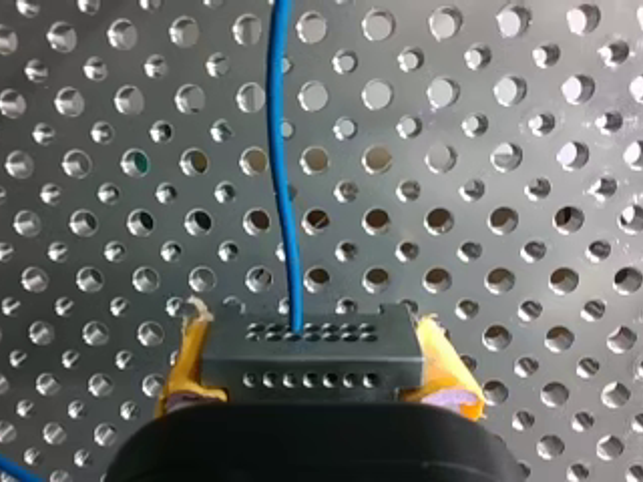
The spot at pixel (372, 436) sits 3 inches from the camera.
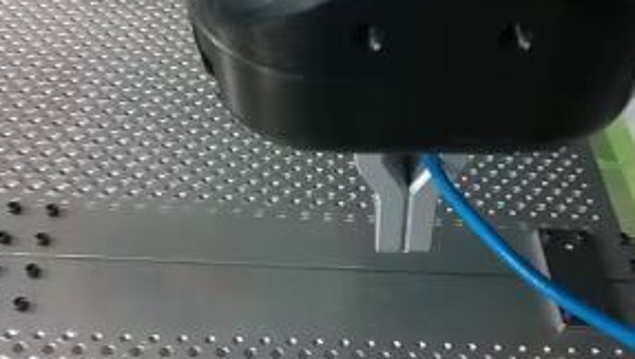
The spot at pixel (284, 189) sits 24 inches from the camera.
